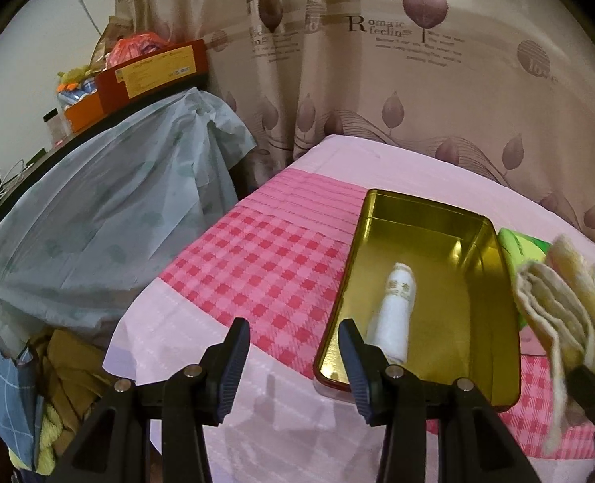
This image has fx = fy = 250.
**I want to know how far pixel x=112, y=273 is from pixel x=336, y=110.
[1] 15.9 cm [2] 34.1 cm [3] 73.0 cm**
[3] 73.0 cm

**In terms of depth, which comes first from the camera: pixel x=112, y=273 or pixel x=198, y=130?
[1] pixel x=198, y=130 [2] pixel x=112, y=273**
[2] pixel x=112, y=273

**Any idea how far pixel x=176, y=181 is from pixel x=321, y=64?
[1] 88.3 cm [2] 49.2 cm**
[2] 49.2 cm

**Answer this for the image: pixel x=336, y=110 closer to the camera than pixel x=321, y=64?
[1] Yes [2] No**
[2] No

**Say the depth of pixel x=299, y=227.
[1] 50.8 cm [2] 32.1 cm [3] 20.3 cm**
[2] 32.1 cm

